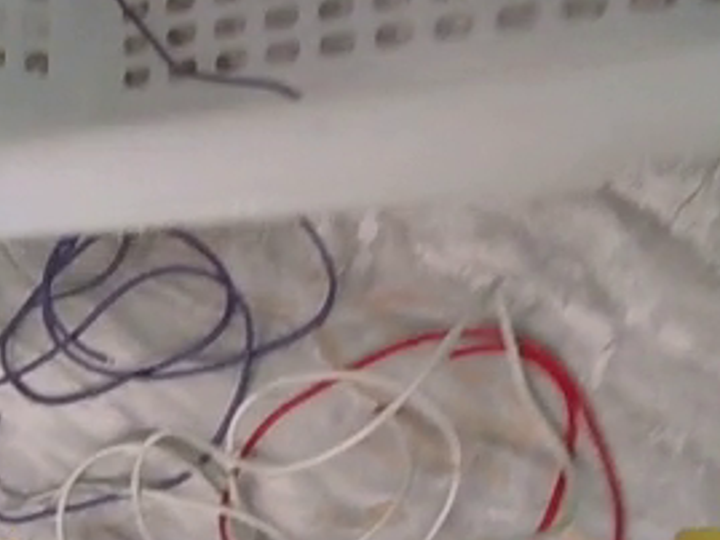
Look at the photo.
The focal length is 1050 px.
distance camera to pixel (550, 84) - 13.9 centimeters.
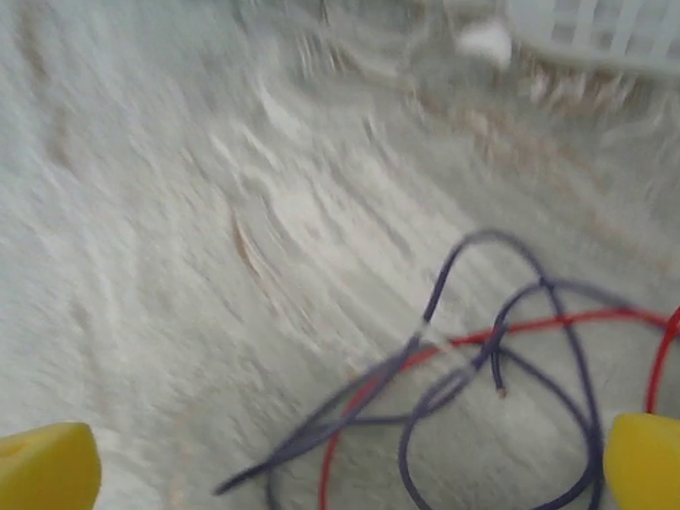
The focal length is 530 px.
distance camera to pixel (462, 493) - 12.5 centimeters.
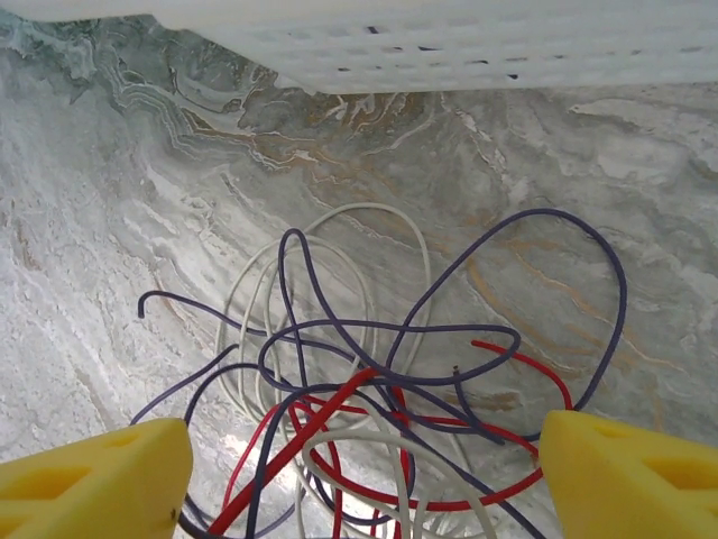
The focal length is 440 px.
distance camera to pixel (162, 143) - 20.5 centimeters.
